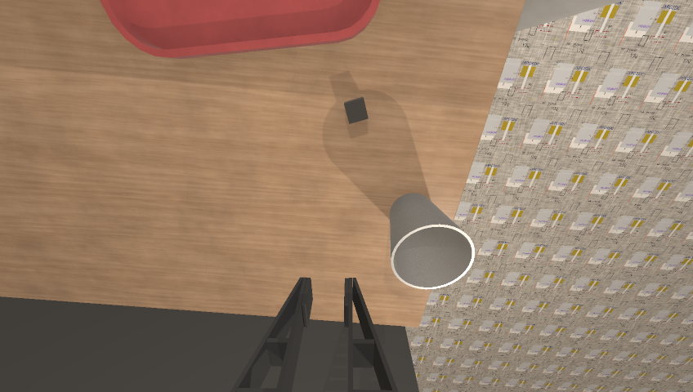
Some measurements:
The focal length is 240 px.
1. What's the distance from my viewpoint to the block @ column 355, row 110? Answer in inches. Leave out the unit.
11.0
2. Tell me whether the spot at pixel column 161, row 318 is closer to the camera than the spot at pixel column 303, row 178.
no
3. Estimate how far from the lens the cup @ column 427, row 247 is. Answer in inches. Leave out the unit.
13.2
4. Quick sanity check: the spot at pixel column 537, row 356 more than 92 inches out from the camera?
no
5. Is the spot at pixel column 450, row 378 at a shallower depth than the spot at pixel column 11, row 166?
no
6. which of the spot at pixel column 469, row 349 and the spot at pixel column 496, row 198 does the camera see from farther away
spot at pixel column 469, row 349
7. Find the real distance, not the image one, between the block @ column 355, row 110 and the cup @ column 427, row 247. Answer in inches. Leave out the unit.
8.1
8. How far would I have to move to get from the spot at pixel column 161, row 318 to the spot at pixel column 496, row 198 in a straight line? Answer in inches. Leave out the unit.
50.1
